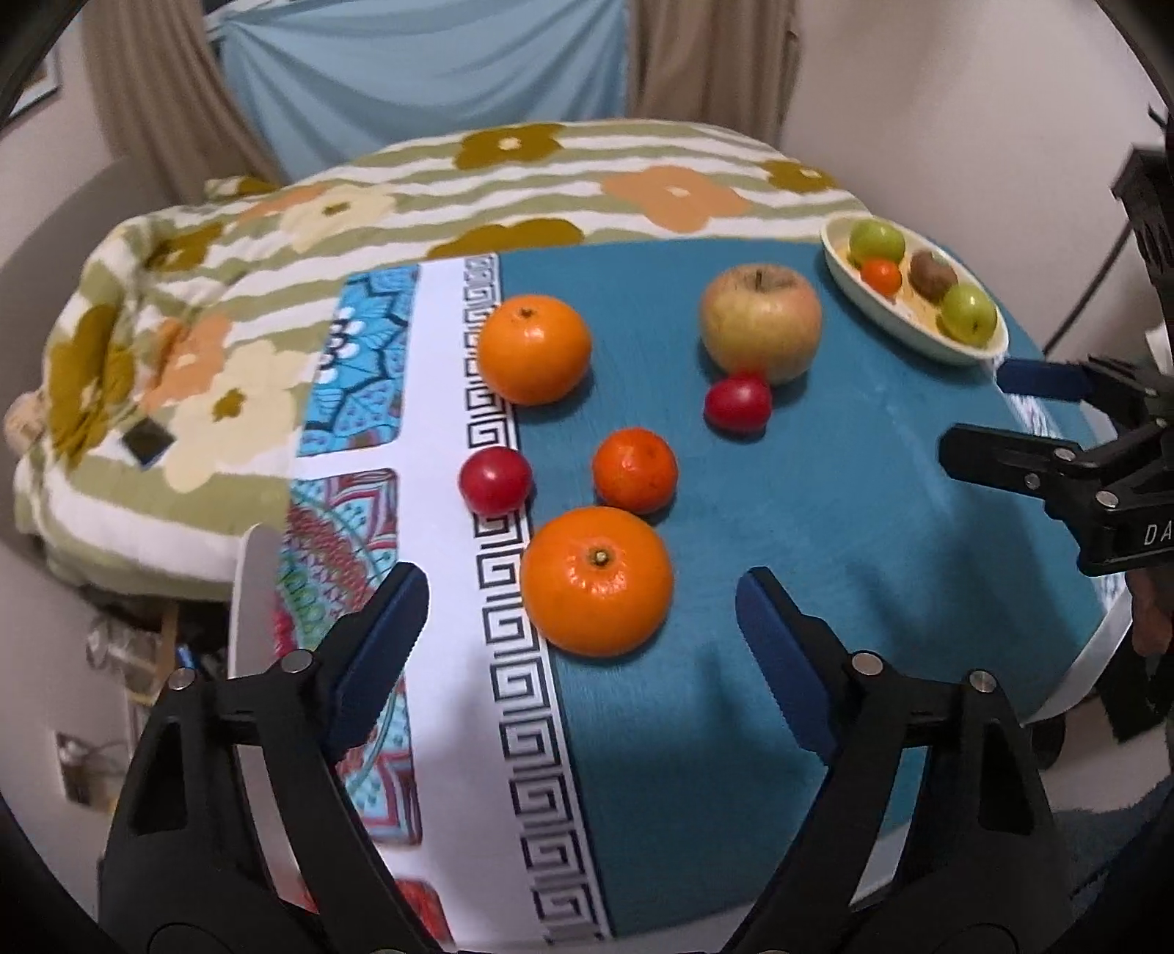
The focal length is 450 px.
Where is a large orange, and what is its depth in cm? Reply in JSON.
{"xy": [596, 571], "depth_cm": 14.9}
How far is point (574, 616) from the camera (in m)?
0.145
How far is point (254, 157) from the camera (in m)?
0.944
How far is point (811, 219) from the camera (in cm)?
74.2
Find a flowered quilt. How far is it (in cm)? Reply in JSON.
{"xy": [226, 293], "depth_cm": 65.6}
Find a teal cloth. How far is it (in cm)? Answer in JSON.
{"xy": [939, 574], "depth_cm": 18.2}
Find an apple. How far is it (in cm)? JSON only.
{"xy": [760, 312], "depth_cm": 20.8}
